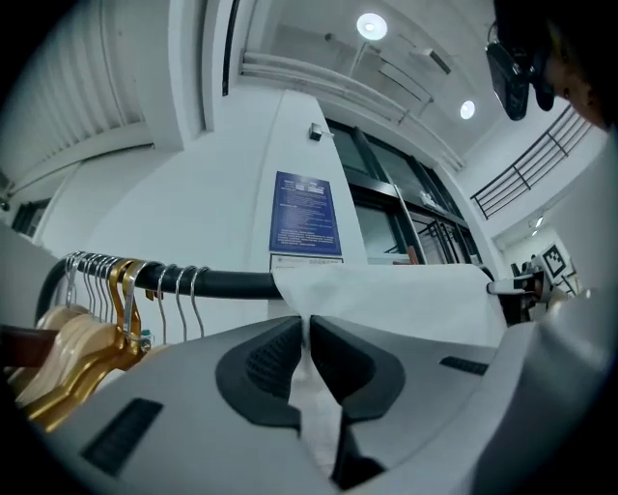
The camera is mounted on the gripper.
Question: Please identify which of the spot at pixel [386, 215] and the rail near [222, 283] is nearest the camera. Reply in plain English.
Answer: The spot at pixel [386, 215] and the rail near [222, 283] differ in depth, and the closer of them is the rail near [222, 283].

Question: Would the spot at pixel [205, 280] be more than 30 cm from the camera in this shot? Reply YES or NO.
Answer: NO

